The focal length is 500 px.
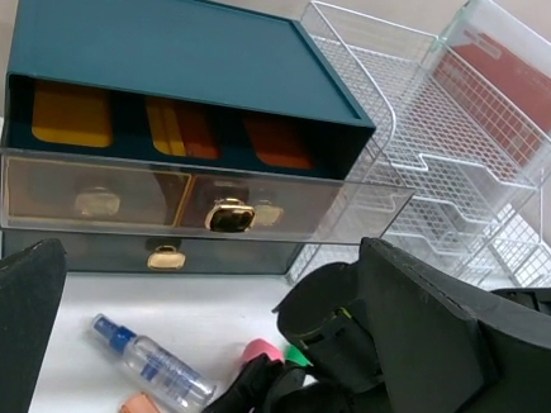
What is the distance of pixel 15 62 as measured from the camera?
34.4 centimetres

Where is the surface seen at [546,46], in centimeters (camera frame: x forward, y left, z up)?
(61.6, -32.2, 19.2)

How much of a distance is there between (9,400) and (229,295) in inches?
18.31

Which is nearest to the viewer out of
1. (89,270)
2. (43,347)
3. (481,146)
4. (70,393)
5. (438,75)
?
(43,347)

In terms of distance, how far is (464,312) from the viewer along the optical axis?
0.090 m

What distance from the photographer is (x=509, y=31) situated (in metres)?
0.650

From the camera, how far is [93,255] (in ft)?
1.615

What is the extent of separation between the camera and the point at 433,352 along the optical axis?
9.8 cm

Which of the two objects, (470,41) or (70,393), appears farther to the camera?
(470,41)

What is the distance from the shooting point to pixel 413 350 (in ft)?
0.355

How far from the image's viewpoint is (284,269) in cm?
61.6

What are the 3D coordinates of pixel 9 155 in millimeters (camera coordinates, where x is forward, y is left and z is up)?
(375, 212, 41)

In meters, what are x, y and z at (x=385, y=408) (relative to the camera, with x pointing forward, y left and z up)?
(0.299, -0.064, -0.118)

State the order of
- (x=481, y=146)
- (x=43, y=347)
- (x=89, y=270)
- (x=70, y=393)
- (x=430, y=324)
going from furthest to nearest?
(x=481, y=146), (x=89, y=270), (x=70, y=393), (x=43, y=347), (x=430, y=324)

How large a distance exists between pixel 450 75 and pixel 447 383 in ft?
2.330

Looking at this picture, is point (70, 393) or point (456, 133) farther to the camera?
point (456, 133)

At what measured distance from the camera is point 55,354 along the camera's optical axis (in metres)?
0.439

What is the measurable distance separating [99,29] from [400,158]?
320 millimetres

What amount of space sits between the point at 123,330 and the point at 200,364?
8.6cm

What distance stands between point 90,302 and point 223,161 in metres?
0.197

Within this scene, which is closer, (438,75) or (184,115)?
(184,115)

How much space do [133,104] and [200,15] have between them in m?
0.129

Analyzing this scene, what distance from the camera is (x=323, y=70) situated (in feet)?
1.788
